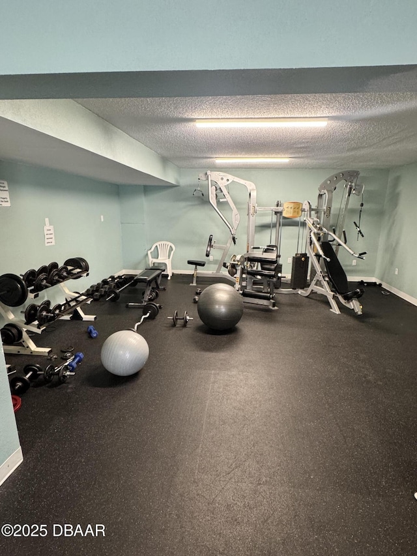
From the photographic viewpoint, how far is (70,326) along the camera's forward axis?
346 centimetres

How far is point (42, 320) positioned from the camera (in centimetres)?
276

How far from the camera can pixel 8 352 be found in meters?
2.81

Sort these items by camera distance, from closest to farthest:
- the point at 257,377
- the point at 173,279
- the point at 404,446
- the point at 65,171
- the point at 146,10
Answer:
the point at 146,10, the point at 404,446, the point at 257,377, the point at 65,171, the point at 173,279

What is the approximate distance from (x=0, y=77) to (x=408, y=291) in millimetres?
5238

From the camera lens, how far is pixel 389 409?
81.7 inches

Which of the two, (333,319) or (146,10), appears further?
(333,319)

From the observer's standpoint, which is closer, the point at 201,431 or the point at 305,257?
the point at 201,431

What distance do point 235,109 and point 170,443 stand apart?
7.64ft

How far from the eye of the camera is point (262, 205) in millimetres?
5539

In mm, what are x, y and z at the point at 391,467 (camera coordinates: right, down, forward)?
(997, 1035, 1612)

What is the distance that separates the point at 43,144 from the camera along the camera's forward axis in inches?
82.0

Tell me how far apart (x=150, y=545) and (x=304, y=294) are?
3.98 metres

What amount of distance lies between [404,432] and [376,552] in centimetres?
87

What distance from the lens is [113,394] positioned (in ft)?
7.26

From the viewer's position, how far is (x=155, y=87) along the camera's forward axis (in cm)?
102

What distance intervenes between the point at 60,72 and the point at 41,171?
2953mm

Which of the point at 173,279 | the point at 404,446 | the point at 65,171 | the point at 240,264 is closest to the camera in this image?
the point at 404,446

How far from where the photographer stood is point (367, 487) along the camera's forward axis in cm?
149

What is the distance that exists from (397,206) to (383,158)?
118 centimetres

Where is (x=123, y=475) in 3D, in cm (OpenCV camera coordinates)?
(-44, 103, 154)

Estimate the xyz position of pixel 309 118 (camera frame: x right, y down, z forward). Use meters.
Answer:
(0.82, -1.29, 2.39)
